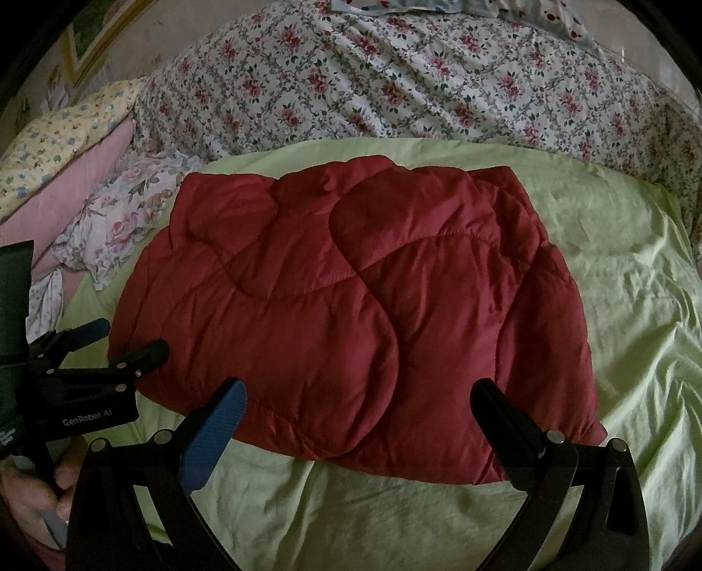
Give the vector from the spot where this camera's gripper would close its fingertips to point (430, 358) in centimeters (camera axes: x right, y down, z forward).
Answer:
(4.1, -0.4, 1.9)

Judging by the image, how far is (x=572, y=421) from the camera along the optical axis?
0.361 feet

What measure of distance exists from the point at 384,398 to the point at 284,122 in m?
0.569

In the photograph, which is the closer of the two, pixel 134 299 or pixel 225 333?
pixel 225 333

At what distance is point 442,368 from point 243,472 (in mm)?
204

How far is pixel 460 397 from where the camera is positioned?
0.447 feet

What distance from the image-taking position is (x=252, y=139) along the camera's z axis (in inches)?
20.11

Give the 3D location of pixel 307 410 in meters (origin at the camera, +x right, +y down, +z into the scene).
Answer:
(-0.029, 0.064, 0.149)

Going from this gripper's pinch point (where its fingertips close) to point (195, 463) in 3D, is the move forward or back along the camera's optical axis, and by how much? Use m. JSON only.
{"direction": "back", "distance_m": 0.067}

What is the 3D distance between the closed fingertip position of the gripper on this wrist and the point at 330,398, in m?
0.032

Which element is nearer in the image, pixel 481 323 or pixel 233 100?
pixel 481 323

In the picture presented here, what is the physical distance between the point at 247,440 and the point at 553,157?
661 mm

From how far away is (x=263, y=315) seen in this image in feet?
0.586

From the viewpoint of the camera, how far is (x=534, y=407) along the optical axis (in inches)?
4.90

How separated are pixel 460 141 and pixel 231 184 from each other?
0.425 m

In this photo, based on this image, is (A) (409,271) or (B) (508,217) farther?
(B) (508,217)

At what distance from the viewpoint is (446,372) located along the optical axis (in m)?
0.143

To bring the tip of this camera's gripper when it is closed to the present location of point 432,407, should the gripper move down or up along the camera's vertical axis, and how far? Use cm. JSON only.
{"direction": "down", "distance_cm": 2.2}

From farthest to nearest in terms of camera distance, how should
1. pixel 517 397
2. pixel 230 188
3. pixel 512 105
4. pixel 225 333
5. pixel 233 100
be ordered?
pixel 233 100 > pixel 512 105 > pixel 230 188 > pixel 225 333 > pixel 517 397

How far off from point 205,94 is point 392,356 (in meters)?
0.677

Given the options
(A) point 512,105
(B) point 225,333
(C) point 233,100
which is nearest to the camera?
(B) point 225,333

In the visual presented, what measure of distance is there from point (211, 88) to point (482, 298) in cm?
67.1

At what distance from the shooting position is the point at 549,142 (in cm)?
37.3

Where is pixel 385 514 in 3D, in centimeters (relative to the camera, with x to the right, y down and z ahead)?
(2.2, 16.0, 15.5)

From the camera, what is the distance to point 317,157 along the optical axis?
466 mm

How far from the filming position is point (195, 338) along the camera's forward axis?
182 millimetres

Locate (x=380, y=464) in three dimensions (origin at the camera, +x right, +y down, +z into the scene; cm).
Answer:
(1.4, 9.8, 14.0)
